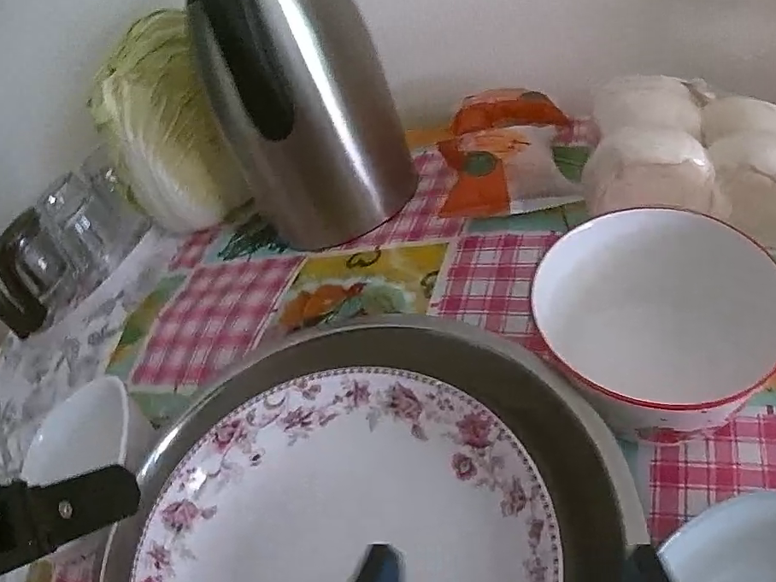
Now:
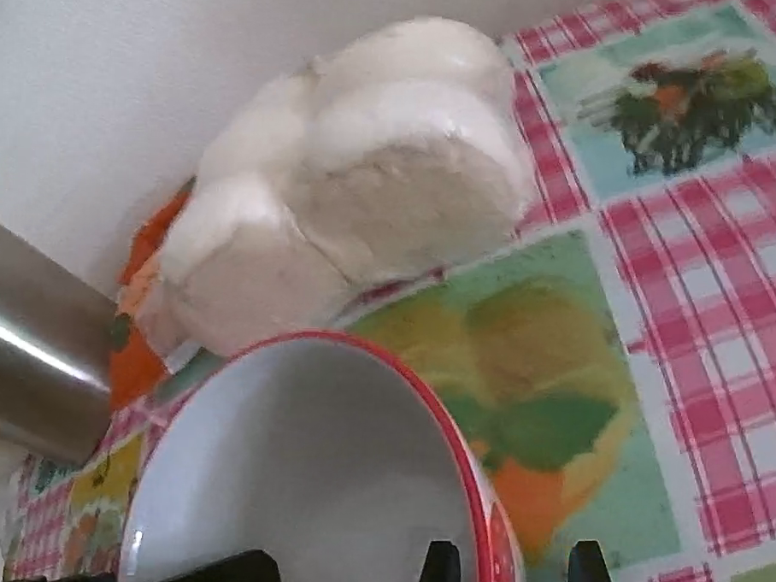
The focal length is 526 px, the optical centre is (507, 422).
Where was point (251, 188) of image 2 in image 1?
[696, 144]
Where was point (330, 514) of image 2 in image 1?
[704, 331]
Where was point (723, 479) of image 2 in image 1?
out of view
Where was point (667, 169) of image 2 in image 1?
out of view
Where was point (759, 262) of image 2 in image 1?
out of view
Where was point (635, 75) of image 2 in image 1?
out of view
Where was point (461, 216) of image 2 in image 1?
out of view
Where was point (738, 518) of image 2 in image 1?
out of view
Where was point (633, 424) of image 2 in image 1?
out of view
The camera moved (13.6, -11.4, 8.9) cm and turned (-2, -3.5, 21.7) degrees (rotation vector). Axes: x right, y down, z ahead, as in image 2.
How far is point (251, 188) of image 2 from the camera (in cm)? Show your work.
Match in image 1: (696, 144)
Lens distortion: too large to triangulate
Estimated depth ≈ 14.4 cm
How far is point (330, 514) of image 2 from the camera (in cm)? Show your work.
Match in image 1: (704, 331)
Lens distortion: too large to triangulate
Estimated depth ≈ 14.3 cm
